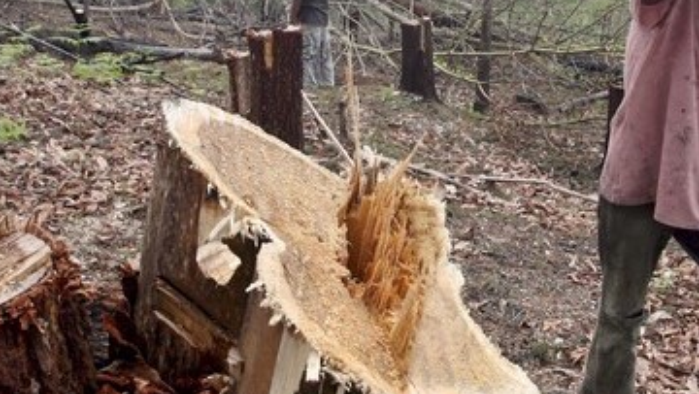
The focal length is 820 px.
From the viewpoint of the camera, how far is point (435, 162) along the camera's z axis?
6.96 metres

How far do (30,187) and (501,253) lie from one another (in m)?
2.97

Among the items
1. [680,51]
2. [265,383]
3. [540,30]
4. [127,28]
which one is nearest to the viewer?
[265,383]

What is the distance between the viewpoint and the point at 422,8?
9818 millimetres

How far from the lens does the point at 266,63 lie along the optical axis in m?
4.46

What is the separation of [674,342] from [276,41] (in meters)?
2.64

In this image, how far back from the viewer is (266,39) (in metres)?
4.38

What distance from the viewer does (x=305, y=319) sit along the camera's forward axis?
1367mm

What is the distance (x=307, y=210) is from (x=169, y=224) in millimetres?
335

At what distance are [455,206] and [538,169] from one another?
1725mm

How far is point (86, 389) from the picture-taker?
164 cm

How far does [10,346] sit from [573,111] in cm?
809

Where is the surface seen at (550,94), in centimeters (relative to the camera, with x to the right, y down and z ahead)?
(235, -121, 946)

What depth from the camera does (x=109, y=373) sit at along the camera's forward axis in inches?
68.9

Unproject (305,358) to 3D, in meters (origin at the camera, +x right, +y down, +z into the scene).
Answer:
(-0.07, 0.25, 1.30)

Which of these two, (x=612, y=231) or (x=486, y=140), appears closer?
(x=612, y=231)

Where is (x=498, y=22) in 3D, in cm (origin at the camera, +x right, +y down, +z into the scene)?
(182, -214, 986)

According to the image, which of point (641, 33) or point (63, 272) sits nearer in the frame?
point (63, 272)

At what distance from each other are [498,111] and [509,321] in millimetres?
4834

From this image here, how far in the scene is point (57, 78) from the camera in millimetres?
7659

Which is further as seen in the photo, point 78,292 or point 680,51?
point 680,51

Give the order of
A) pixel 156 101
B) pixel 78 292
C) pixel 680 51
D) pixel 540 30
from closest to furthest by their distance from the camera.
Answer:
pixel 78 292 < pixel 680 51 < pixel 156 101 < pixel 540 30

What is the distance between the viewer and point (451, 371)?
1.53 metres
